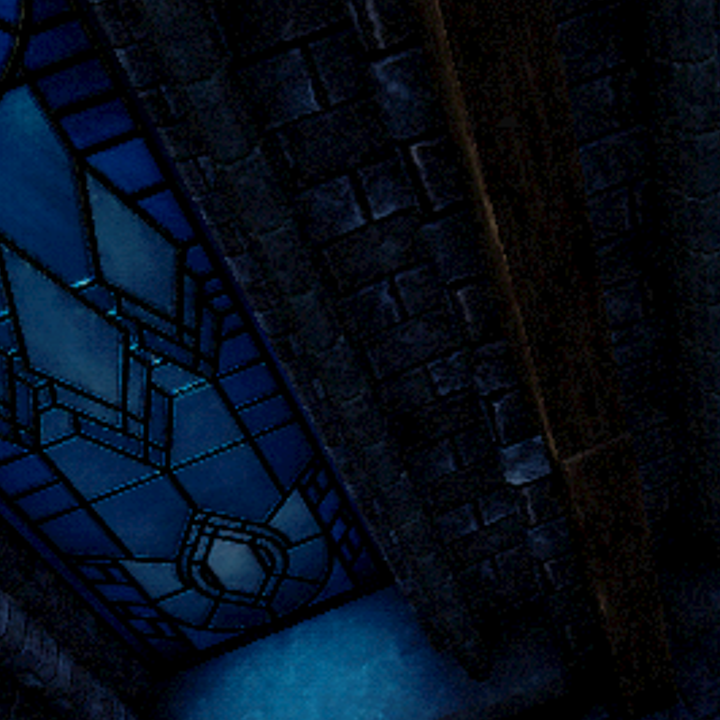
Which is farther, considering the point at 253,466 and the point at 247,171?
the point at 253,466

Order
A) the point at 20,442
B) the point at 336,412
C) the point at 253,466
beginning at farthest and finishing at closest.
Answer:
the point at 253,466 → the point at 20,442 → the point at 336,412

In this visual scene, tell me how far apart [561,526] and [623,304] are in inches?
40.3

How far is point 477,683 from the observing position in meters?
3.72

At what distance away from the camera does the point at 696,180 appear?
8.60 ft

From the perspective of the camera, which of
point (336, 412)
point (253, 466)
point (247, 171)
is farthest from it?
point (253, 466)

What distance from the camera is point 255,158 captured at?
2.39m

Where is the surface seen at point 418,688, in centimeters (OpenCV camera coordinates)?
(27, 152, 379)

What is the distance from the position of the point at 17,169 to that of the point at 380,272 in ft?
3.72

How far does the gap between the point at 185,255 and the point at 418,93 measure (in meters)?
1.06

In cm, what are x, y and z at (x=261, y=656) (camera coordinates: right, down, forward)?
(-48, 148, 420)

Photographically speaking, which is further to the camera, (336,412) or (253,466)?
(253,466)

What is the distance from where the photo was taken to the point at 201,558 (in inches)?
155

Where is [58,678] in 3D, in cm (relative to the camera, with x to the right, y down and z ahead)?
(-120, 130, 353)

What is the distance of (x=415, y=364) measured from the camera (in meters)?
3.10

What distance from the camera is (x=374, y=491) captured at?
315cm

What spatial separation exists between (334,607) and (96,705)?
116 cm

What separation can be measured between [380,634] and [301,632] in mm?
416

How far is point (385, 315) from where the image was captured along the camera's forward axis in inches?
117

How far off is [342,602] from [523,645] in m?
0.96

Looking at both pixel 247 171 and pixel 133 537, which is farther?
pixel 133 537

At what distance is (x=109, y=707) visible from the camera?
379 centimetres

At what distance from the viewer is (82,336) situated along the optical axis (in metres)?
3.29
